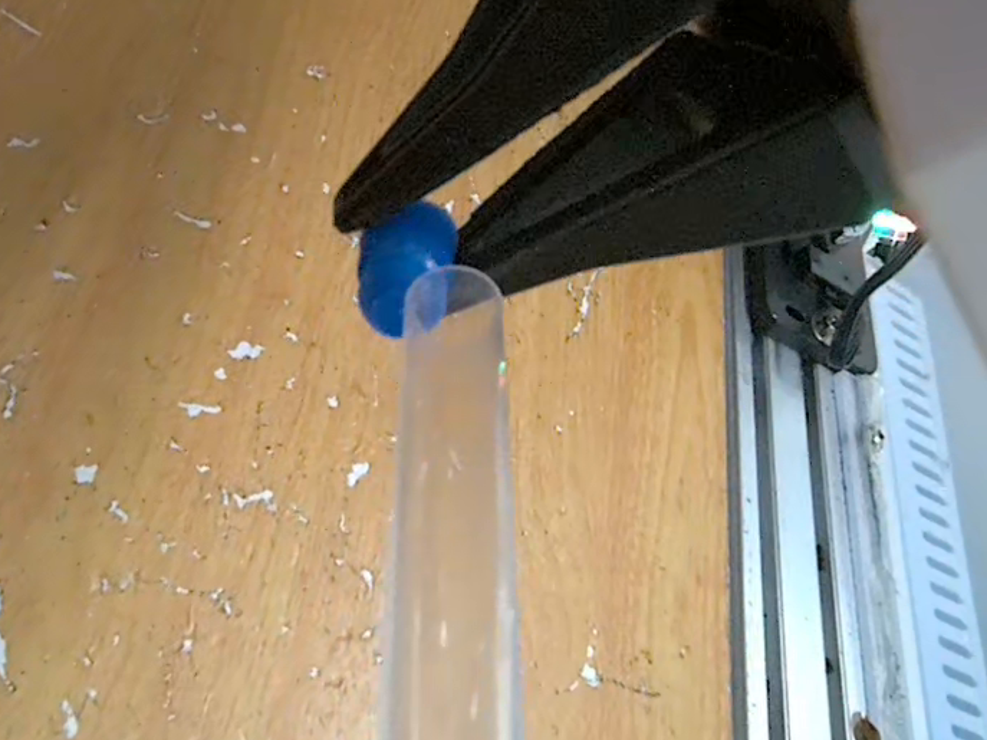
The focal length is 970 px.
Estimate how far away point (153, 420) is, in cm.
27.7
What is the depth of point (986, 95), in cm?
6.9
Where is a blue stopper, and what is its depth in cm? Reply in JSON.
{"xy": [415, 239], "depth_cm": 17.1}
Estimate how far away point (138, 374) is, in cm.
28.1
